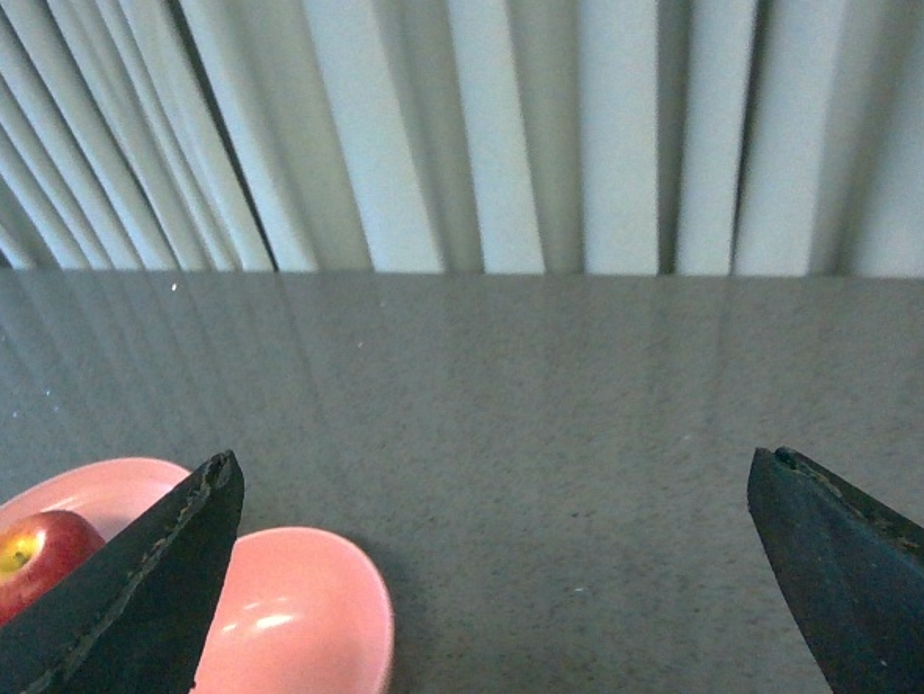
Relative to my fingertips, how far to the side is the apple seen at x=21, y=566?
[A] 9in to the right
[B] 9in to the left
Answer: [B] 9in to the left
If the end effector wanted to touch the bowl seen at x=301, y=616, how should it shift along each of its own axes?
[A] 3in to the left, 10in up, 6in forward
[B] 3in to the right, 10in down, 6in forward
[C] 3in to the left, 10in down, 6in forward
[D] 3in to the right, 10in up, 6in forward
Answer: [C] 3in to the left, 10in down, 6in forward
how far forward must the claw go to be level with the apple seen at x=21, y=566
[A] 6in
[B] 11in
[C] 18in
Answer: [A] 6in
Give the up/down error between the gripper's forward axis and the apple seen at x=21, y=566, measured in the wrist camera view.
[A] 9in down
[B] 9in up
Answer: [A] 9in down
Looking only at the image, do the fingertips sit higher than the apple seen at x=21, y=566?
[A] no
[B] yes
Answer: [B] yes
